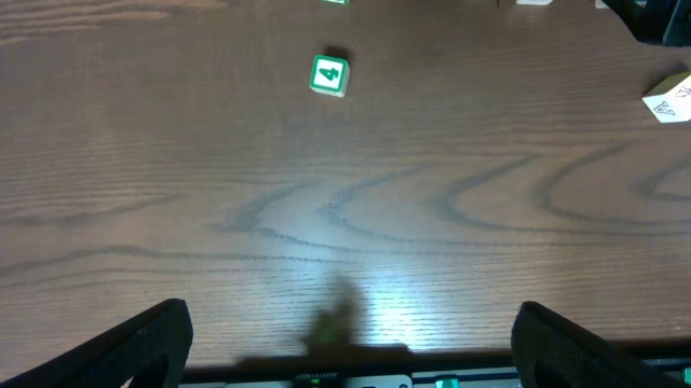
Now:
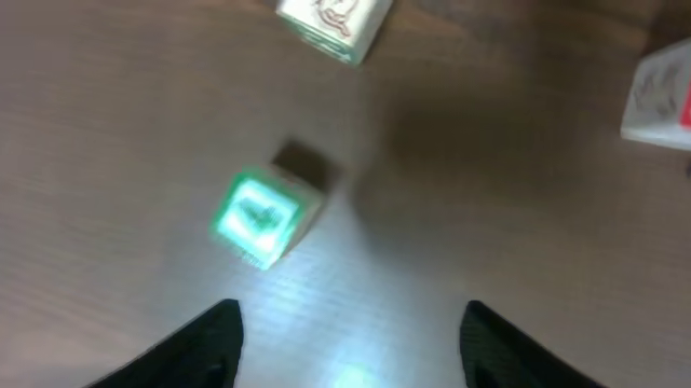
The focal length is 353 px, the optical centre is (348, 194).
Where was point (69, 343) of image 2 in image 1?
[248, 188]
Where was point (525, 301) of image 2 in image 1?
[452, 82]
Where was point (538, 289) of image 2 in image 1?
[455, 75]
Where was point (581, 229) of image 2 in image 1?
[464, 42]
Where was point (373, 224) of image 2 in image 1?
[375, 72]
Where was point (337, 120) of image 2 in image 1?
[345, 31]
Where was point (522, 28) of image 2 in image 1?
out of view
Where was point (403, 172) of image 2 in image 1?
[381, 44]
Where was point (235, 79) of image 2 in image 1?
[294, 29]
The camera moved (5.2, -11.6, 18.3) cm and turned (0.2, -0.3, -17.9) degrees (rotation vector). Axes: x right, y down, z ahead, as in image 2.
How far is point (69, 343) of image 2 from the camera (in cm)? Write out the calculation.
Match in image 1: (248, 188)
Lens distortion: small
Without the rotation = (248, 188) rotated by (-0.2, 0.3, 17.9) degrees = (256, 159)
Parallax in x = 256 − 69 = 187 px
Pixels from centre = 256 − 348 = -92 px
Depth = (focal length × move right − pixels from centre × move ahead) / parallax = (353 × 5.2 − (-92) × 18.3) / 187 = (1835.6 − (-1683.6)) / 187 = 3519.2 / 187 = 18.8 cm
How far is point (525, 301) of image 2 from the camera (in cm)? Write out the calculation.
Match in image 1: (452, 82)
Lens distortion: small
Without the rotation = (452, 82) rotated by (-0.2, 0.3, 17.9) degrees = (483, 121)
Parallax in y = 121 − 301 = -180 px
Pixels from centre = 121 − 194 = -73 px
Depth = (focal length × move down − pixels from centre × move ahead) / parallax = (353 × (-11.6) − (-73) × 18.3) / (-180) = (-4094.8 − (-1335.9)) / (-180) = -2758.9 / (-180) = 15.3 cm
